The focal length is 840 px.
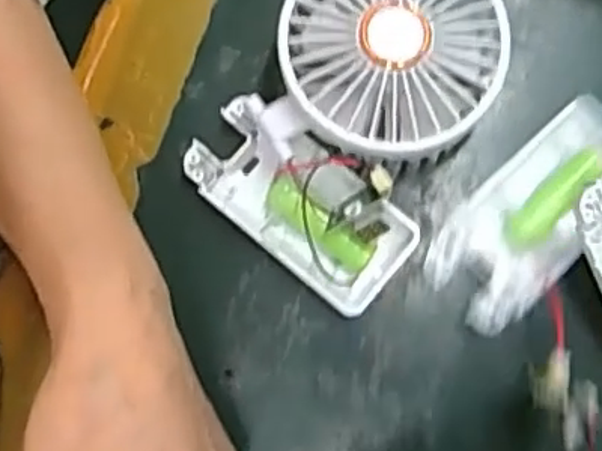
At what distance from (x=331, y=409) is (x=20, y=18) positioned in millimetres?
188

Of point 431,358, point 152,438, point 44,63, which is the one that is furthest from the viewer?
point 431,358

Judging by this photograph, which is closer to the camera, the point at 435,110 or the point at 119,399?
the point at 119,399

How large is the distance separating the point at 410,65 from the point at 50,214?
137mm

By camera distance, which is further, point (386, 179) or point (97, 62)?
point (97, 62)

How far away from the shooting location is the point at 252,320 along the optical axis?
34.2 cm

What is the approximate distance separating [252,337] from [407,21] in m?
0.138

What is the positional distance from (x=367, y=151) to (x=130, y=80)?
0.113 m

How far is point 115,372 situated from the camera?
0.251 meters

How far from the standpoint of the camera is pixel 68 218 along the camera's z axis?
0.878 feet

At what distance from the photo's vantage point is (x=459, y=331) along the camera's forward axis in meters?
0.337

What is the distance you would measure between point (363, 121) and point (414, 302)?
3.15 inches

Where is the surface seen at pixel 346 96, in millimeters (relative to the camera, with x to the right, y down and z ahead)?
(17, -48, 311)

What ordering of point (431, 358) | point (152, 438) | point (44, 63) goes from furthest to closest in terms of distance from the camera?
point (431, 358) > point (44, 63) > point (152, 438)

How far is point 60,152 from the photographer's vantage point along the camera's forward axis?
27.6cm

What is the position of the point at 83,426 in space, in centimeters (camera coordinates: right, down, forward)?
(-6.2, 5.8, 24.9)

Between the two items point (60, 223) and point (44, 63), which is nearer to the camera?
point (60, 223)

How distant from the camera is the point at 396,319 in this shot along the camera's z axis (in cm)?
34.2

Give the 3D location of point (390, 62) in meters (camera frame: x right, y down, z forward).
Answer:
(0.033, -0.061, 0.309)

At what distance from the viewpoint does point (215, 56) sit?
1.182 ft

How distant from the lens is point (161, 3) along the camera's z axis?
360 millimetres

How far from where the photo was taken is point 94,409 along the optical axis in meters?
0.250

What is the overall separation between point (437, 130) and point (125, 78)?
0.449 feet
